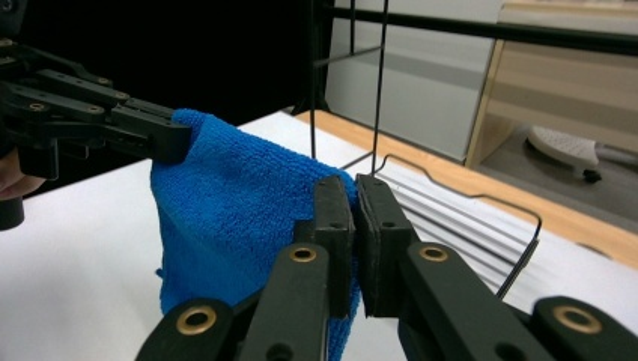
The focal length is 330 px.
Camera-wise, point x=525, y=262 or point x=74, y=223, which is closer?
Point x=525, y=262.

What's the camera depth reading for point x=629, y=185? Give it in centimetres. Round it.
About 147 cm.

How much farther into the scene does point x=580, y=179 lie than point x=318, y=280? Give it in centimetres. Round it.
About 146 cm.

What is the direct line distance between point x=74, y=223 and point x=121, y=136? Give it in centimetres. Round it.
About 32 cm.

